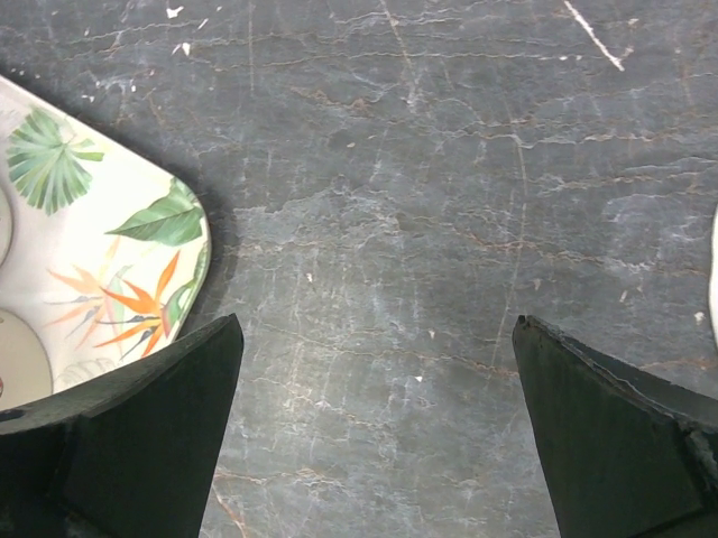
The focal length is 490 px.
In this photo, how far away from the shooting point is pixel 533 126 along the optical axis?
23.6 centimetres

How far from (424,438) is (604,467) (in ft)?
0.546

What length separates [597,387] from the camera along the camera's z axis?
3.57 inches

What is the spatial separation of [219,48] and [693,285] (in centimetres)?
28.1

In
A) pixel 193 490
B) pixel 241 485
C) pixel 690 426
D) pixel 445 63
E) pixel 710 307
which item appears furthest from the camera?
pixel 241 485

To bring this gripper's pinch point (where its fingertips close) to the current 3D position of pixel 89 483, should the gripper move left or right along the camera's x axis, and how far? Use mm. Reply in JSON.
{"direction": "left", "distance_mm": 46}

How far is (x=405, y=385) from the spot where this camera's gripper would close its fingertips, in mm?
111

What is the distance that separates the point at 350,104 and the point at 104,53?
16.9cm

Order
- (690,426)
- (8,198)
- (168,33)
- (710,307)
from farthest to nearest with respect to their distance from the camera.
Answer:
(8,198) > (168,33) > (710,307) > (690,426)

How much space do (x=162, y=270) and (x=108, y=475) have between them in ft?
0.740

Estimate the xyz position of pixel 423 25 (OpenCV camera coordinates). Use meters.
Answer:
(0.034, -0.128, 0.253)

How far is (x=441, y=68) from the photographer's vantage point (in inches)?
9.81

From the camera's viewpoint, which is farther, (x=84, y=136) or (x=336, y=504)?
(x=84, y=136)

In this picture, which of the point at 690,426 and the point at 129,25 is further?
the point at 129,25

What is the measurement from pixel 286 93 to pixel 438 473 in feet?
0.723

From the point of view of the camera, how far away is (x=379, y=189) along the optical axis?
0.257 meters

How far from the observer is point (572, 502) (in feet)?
0.339

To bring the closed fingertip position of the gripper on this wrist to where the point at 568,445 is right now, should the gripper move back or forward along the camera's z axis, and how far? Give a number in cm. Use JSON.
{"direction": "back", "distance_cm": 4.4}

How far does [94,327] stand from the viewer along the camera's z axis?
0.986 feet

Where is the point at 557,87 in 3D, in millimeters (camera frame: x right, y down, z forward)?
(97, -89, 233)

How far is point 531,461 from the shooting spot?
232mm

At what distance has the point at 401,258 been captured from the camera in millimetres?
253

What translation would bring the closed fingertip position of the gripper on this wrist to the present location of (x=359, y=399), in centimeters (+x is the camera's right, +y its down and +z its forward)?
(-0.5, 5.2, 10.8)

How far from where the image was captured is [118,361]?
0.295 metres

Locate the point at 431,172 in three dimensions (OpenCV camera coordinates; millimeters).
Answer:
(38, -50, 249)

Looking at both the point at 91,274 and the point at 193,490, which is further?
the point at 91,274
